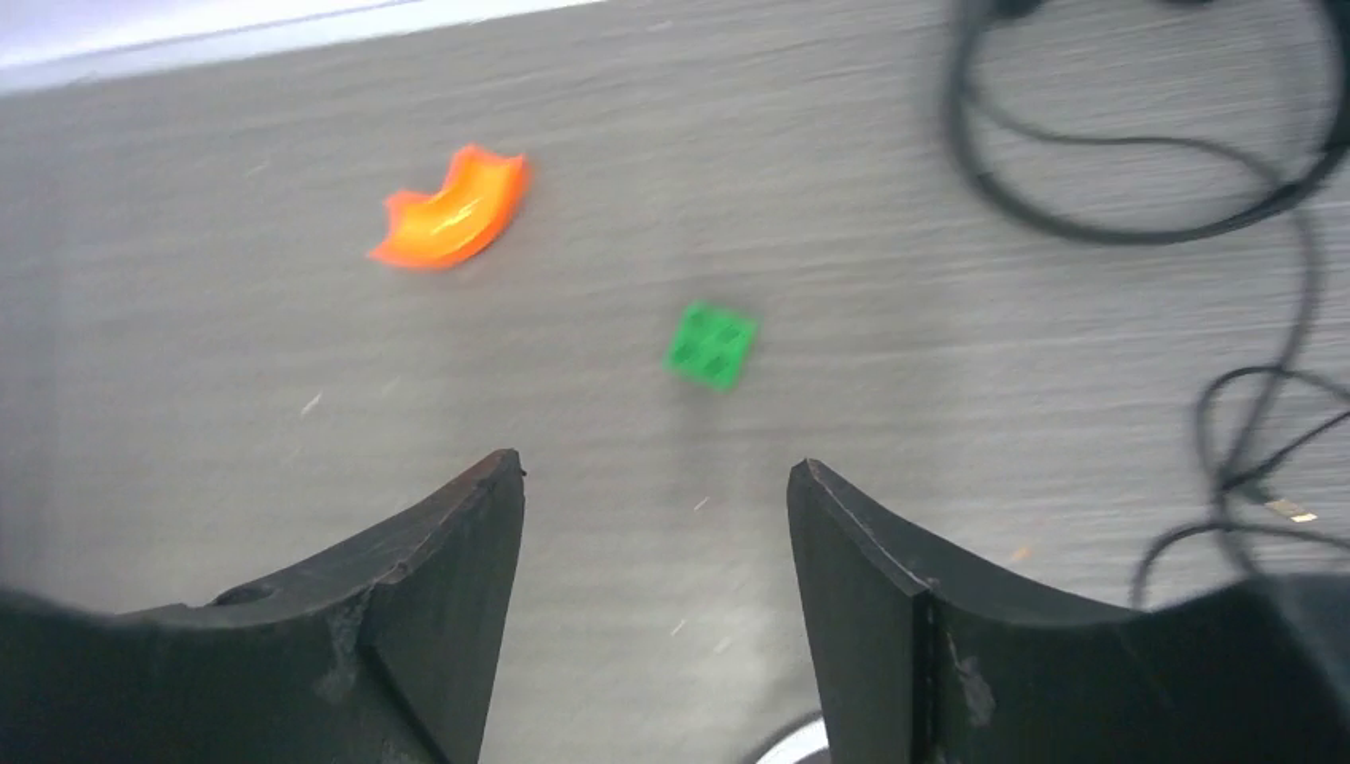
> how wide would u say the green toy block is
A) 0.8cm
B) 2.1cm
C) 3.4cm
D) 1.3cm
C)
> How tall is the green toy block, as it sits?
1.9cm
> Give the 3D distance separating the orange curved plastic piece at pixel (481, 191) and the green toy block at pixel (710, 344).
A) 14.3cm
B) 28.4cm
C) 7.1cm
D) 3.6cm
A)
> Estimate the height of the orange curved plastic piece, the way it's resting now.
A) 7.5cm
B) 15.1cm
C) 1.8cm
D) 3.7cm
C)
